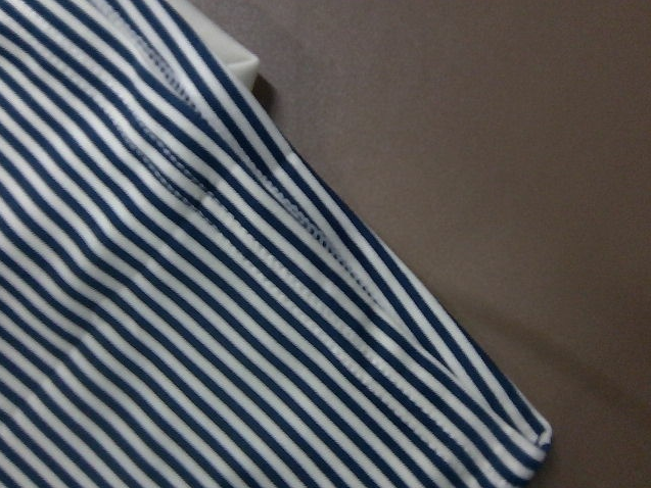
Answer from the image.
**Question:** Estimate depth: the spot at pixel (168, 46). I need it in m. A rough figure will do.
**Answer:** I'd say 0.15 meters.

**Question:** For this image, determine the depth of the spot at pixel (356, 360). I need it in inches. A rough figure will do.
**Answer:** It's 6 inches away.

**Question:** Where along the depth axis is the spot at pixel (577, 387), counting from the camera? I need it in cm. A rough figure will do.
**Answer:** Roughly 15 centimeters.

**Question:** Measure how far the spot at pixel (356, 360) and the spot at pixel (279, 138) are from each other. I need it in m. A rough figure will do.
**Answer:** My estimate is 0.07 meters.

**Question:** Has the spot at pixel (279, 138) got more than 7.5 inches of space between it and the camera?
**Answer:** no

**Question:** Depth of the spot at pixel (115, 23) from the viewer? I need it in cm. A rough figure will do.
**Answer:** The camera is 15 centimeters from the spot at pixel (115, 23).

